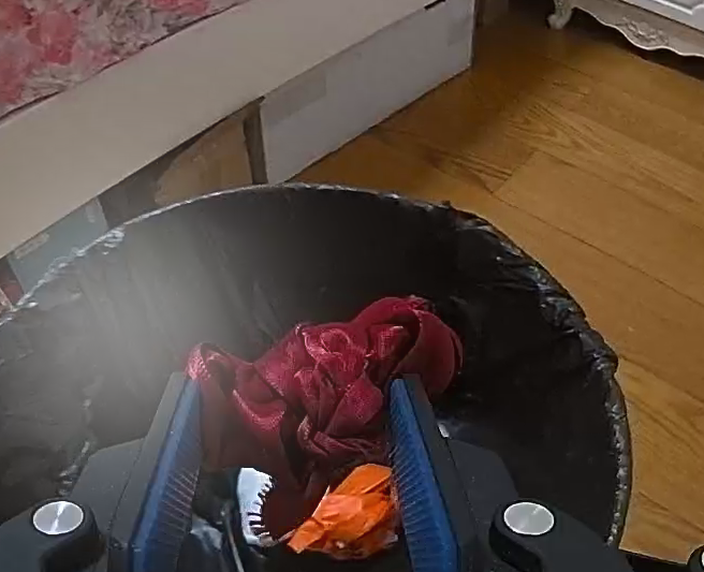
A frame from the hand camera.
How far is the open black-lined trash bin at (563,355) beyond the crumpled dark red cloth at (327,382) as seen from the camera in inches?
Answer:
6.1 inches
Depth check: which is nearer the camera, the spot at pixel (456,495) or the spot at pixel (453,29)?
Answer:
The spot at pixel (456,495)
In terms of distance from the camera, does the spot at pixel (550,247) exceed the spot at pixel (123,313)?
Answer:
Yes
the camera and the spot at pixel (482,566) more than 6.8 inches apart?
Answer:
No
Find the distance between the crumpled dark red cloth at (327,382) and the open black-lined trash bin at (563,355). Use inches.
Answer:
7.2 inches
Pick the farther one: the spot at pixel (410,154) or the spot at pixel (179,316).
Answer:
The spot at pixel (410,154)
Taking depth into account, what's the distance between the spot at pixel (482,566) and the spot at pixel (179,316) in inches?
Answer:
10.7 inches
